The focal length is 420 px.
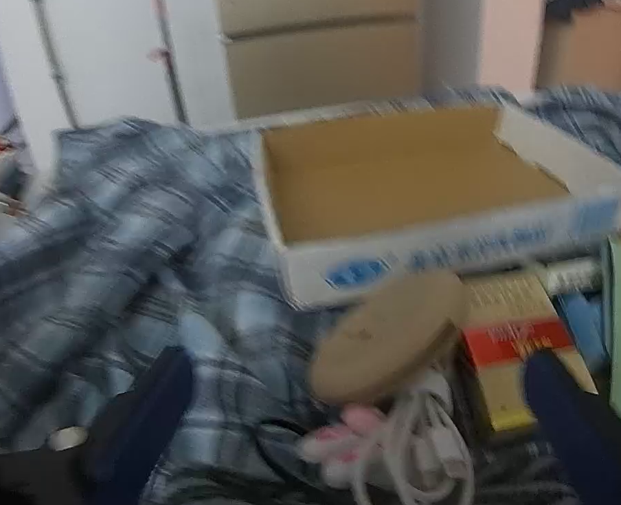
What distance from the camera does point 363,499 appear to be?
119mm

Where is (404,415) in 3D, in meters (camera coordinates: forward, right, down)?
(0.149, 0.034, 0.062)

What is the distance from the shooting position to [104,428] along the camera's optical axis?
7.1cm

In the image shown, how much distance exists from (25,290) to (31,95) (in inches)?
62.48

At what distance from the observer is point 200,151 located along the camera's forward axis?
1.335 ft

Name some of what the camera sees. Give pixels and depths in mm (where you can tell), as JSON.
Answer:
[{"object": "blue plaid shirt", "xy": [98, 248], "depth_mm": 274}, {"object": "round wooden disc", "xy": [387, 337], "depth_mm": 189}, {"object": "white cable", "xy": [422, 461]}]

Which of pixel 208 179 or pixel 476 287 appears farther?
pixel 208 179

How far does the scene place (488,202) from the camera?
30.0 cm

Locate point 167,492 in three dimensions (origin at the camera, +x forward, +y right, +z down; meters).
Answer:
(0.132, -0.055, 0.089)

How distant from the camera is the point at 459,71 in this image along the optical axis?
51.42 inches

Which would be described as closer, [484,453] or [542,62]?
[484,453]

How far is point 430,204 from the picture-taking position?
1.005 feet

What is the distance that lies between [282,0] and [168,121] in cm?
81.9

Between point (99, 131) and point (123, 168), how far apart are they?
0.073 m

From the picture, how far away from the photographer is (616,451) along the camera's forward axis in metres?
0.057

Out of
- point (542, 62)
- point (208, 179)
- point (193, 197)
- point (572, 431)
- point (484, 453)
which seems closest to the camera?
point (572, 431)

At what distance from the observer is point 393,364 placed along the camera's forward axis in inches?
6.69

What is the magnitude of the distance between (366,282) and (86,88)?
1.615 m
